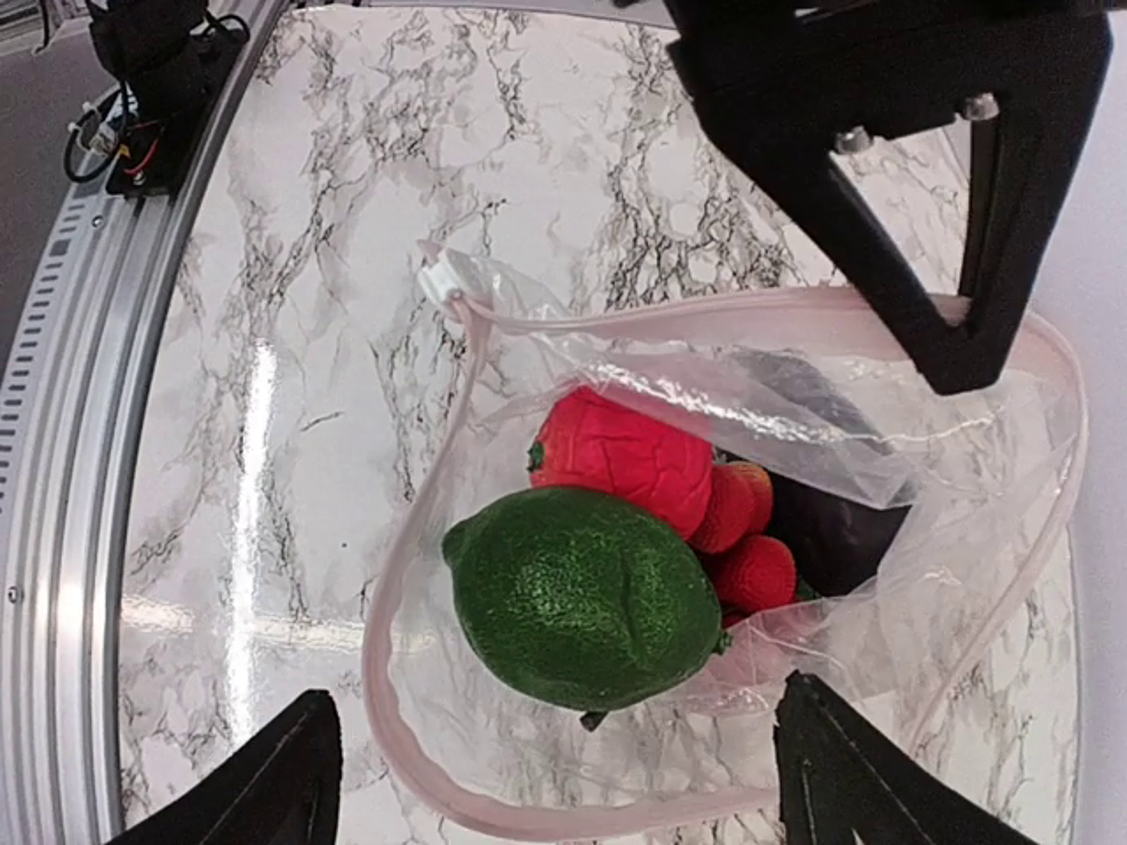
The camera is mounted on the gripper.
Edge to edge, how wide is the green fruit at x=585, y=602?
Just about 66 mm.
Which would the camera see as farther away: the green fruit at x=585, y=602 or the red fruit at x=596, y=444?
It's the red fruit.
